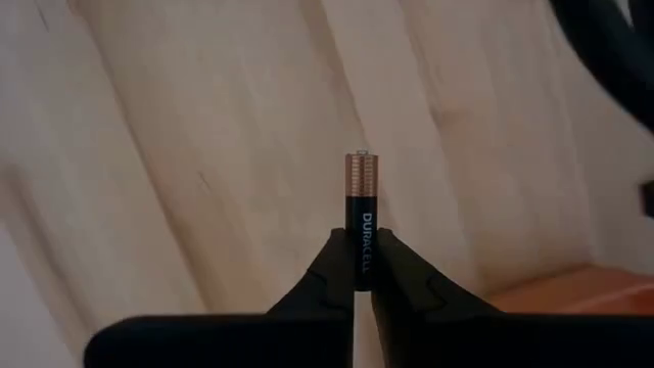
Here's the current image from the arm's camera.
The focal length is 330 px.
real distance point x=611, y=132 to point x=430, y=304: 0.249 metres.
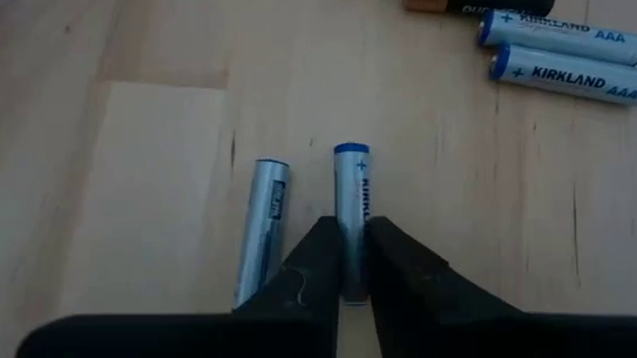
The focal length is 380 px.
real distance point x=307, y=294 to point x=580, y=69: 0.093 metres.
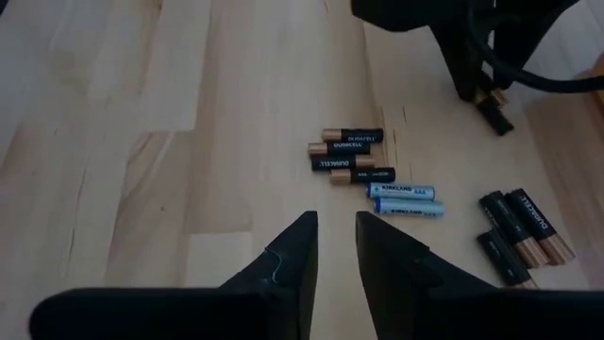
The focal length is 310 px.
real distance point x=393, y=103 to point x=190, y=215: 0.169 metres.
